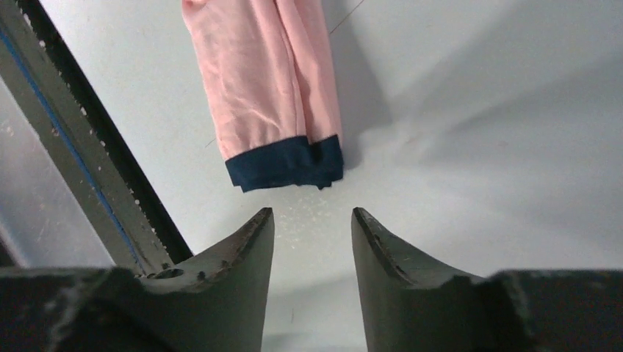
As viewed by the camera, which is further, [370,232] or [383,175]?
[383,175]

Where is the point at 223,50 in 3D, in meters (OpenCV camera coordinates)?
(-0.049, -0.070, 0.172)

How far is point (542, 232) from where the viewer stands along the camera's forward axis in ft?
0.463

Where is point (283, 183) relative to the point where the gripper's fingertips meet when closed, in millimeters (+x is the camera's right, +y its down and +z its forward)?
(-17, -14, 30)

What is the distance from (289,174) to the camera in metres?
0.174

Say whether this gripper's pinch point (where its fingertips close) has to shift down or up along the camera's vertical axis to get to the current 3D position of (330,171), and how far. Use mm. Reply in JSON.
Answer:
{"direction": "up", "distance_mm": 20}

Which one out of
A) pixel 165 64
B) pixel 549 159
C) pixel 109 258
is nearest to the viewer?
pixel 549 159

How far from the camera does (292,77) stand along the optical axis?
167 millimetres

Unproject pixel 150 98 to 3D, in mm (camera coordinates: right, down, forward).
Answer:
(-131, -63, 251)

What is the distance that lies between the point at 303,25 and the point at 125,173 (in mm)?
248

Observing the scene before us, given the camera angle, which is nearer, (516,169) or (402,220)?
(516,169)

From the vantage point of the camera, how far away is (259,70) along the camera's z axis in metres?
0.170

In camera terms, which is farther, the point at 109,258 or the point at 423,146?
the point at 109,258

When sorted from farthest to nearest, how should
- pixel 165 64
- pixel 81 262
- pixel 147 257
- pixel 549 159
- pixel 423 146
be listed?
1. pixel 81 262
2. pixel 147 257
3. pixel 165 64
4. pixel 423 146
5. pixel 549 159

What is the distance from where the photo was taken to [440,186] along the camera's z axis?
0.158 meters

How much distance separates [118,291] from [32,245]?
2.255ft

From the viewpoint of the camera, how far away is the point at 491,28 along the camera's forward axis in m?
0.126

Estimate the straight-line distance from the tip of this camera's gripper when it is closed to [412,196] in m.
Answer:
0.056

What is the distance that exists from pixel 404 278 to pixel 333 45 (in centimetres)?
13.0

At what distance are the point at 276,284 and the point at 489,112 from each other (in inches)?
7.52

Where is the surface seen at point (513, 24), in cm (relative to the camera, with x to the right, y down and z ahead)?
(7.8, -6.0, 12.2)

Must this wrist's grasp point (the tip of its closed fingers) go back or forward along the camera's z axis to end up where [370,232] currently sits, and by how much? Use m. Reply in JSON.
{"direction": "back", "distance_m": 0.043}

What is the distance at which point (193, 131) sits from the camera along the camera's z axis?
238mm

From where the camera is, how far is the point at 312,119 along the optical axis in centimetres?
16.8

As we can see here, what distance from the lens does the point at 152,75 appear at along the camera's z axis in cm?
24.1

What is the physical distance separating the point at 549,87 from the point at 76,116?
389 mm

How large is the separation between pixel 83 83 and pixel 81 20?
0.204ft
